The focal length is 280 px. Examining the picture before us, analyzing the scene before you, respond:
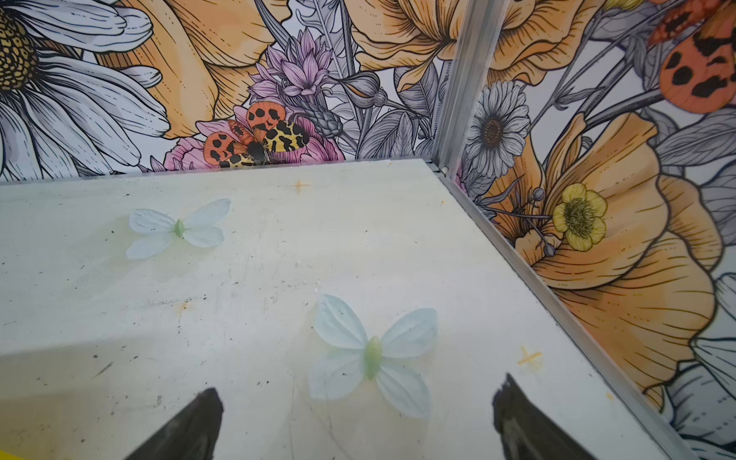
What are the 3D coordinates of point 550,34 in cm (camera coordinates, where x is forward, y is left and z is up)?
(30.9, -19.3, 19.3)

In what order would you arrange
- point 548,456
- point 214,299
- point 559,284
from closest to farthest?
point 548,456 → point 214,299 → point 559,284

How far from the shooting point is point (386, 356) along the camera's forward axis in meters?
0.207

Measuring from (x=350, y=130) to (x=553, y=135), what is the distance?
0.269 m

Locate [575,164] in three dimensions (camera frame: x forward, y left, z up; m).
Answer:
(0.296, -0.213, 0.062)

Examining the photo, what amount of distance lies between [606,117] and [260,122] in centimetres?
39.8

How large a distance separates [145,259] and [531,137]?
0.437 meters

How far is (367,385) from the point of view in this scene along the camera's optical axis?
0.625ft

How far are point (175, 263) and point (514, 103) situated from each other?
0.421 meters

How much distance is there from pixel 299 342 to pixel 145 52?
1.171ft

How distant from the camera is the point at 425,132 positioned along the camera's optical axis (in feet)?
1.582

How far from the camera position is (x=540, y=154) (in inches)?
13.14

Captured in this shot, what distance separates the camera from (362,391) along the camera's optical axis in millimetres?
187

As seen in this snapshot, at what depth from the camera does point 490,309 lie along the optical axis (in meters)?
0.247

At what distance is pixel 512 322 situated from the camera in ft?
0.786

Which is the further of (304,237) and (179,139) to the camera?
(179,139)

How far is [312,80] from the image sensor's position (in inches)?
15.19

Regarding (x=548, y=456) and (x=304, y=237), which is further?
(x=304, y=237)

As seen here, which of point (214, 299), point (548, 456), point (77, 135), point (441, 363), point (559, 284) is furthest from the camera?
point (77, 135)

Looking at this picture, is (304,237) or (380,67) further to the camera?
(380,67)

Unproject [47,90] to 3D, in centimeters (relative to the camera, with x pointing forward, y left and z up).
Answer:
(31.3, 36.8, 15.0)

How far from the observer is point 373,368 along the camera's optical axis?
199mm

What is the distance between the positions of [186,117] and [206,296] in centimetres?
25.9
